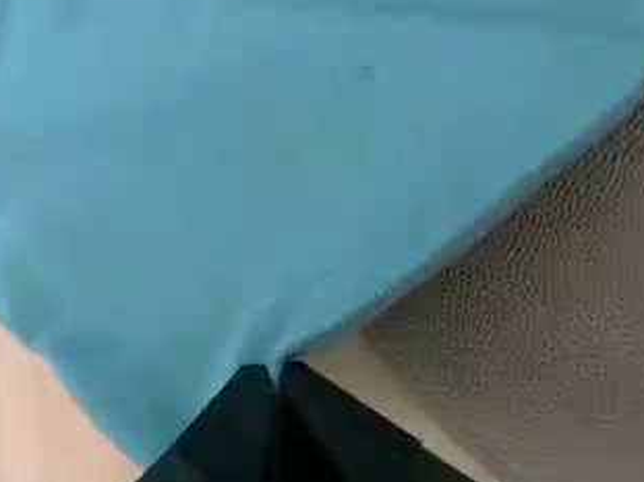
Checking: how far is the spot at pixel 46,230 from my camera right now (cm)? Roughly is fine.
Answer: 20 cm
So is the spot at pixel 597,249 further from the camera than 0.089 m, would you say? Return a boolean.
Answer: True
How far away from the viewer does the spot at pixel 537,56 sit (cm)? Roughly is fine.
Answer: 15 cm
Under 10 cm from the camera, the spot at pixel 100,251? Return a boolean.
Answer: False
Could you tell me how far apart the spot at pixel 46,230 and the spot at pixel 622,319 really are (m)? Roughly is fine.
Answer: 0.15 m
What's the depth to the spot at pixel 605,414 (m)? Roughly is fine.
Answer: 0.15 m
